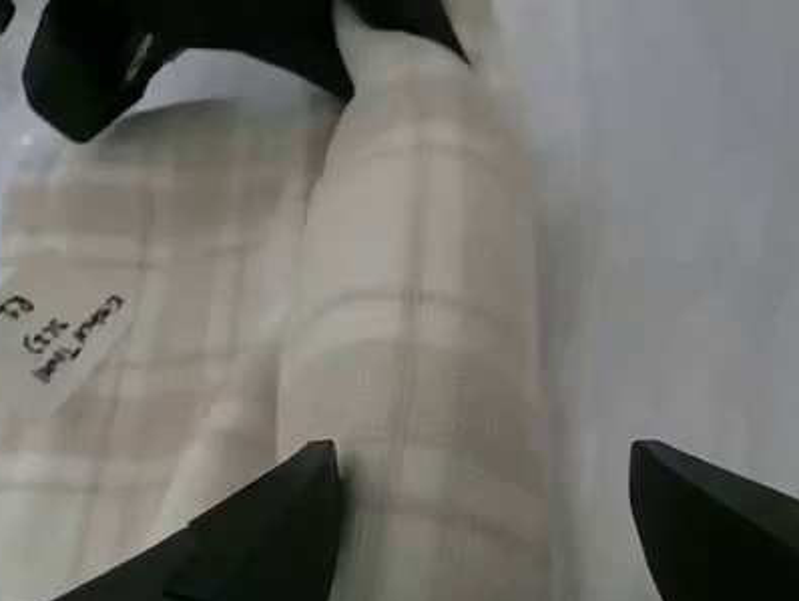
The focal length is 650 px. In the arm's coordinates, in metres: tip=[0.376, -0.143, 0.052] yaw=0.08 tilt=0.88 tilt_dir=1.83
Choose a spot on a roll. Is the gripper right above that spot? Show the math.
Roll: pixel (430, 403)
Where the gripper would land: (516, 559)
Offset right in the image ≈ -0.009 m
Offset up in the image ≈ 0.016 m
Image right, in the arm's axes = (cos(yaw), sin(yaw)) = (cos(0.08), sin(0.08)) = (0.997, 0.080)
Image up, in the arm's axes = (-sin(yaw), cos(yaw)) = (-0.080, 0.997)
Move = offset right × image right + offset up × image up = -0.009 × (0.997, 0.080) + 0.016 × (-0.080, 0.997) = (-0.010, 0.015) m
Target = tip + move = (0.376, -0.143) + (-0.010, 0.015) = (0.366, -0.128) m
Length of the move = √((-0.010)² + 0.015²) = 0.018 m
Lined up (within 0.02 m)? 0.018 < 0.02, so yes
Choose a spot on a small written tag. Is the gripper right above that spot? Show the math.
Small written tag: pixel (49, 336)
Where the gripper would land: (516, 559)
Offset right in the image ≈ -0.143 m
Offset up in the image ≈ 0.073 m
Image right, in the arm's axes = (cos(yaw), sin(yaw)) = (cos(0.08), sin(0.08)) = (0.997, 0.080)
Image up, in the arm's axes = (-sin(yaw), cos(yaw)) = (-0.080, 0.997)
Move = offset right × image right + offset up × image up = -0.143 × (0.997, 0.080) + 0.073 × (-0.080, 0.997) = (-0.148, 0.061) m
Target = tip + move = (0.376, -0.143) + (-0.148, 0.061) = (0.228, -0.082) m
Length of the move = √((-0.148)² + 0.061²) = 0.160 m
Lined up (within 0.02 m)? 0.160 ≥ 0.02, so no
